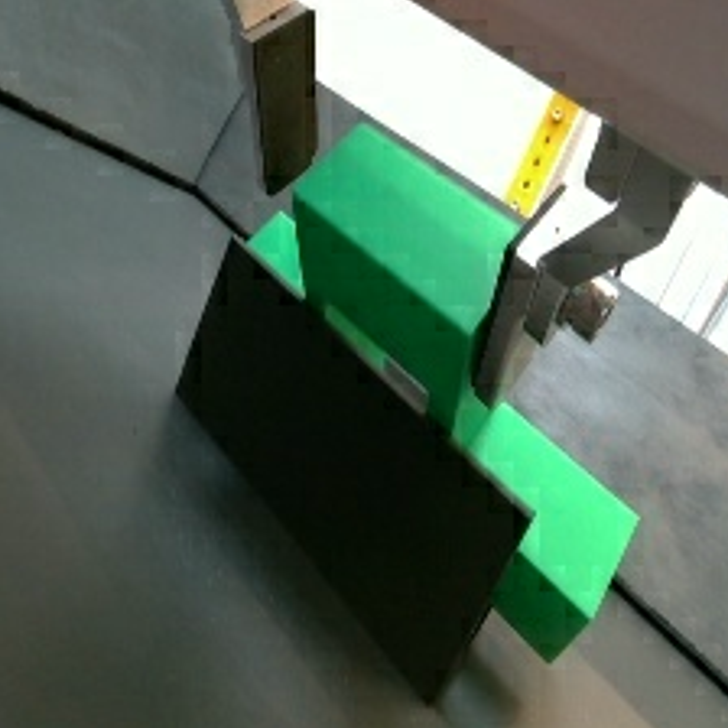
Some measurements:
Farther one, the point at (53, 336) or the point at (43, 576)?

point at (53, 336)

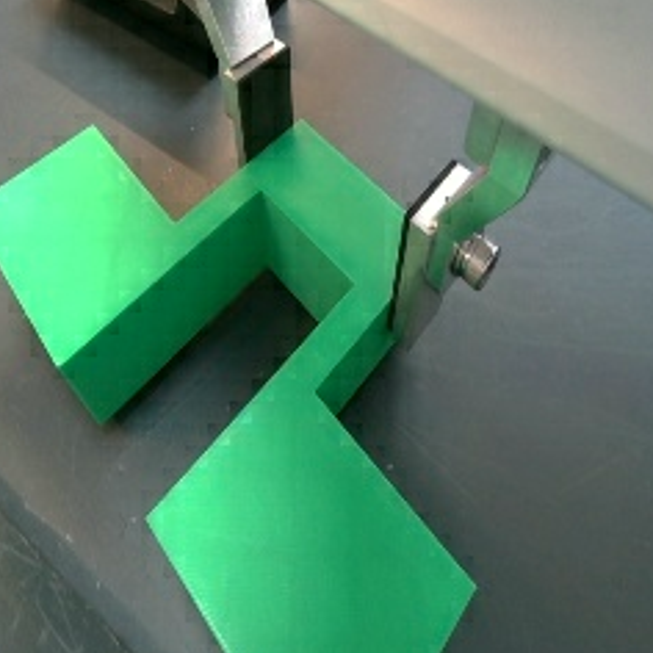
Farther one, the point at (286, 635) or the point at (369, 186)?

point at (369, 186)

